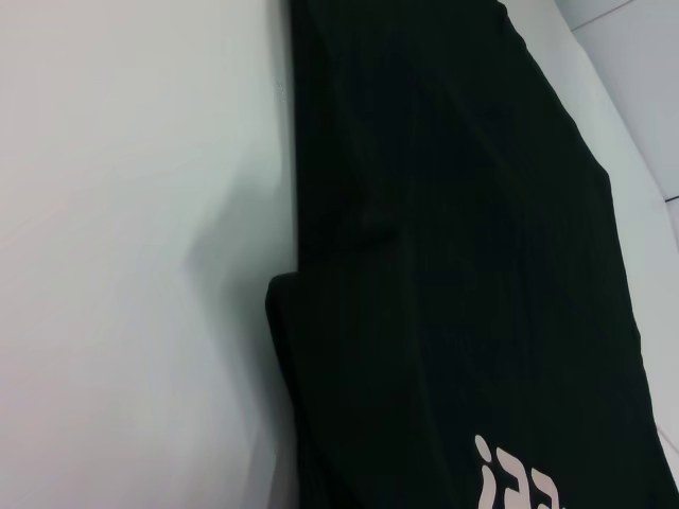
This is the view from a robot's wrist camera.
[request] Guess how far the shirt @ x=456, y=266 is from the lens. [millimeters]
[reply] 350 mm
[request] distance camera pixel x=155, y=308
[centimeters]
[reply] 18.3 cm
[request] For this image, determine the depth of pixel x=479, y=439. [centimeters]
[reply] 30.7 cm
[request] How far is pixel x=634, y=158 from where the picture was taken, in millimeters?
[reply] 960 mm
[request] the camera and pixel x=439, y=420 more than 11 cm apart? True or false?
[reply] true
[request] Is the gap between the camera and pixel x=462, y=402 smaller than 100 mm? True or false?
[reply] false
